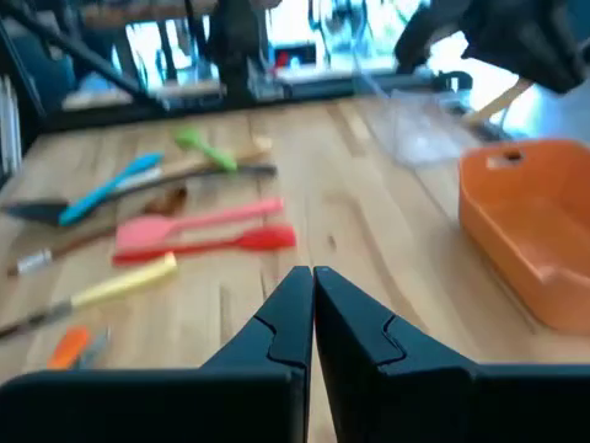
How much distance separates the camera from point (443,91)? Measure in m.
0.740
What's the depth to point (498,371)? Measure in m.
0.039
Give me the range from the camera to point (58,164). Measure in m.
0.620
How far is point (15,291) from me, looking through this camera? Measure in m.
0.416
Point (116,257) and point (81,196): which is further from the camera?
point (81,196)
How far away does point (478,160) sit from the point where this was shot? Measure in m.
0.457
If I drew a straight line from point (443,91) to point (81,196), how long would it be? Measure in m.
0.634
